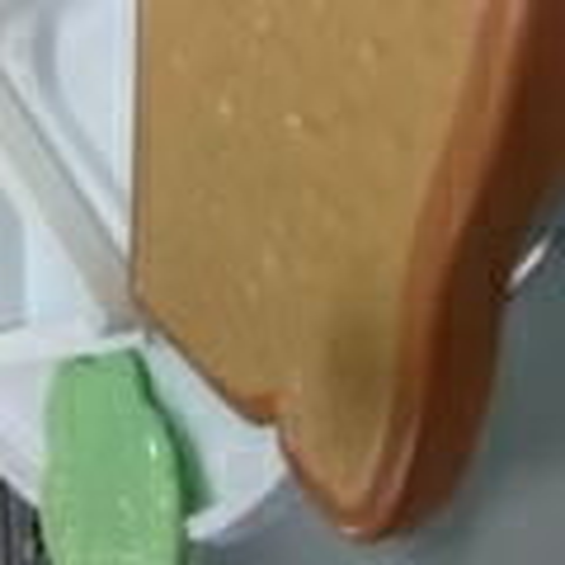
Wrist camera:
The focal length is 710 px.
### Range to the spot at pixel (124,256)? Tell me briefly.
Looks like 0.152 m.

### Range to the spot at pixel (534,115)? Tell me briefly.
Looks like 0.070 m.

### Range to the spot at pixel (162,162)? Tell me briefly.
Looks like 0.125 m.

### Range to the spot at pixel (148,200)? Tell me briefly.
Looks like 0.132 m.

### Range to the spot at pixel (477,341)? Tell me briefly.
Looks like 0.082 m.

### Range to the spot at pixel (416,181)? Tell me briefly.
Looks like 0.076 m.

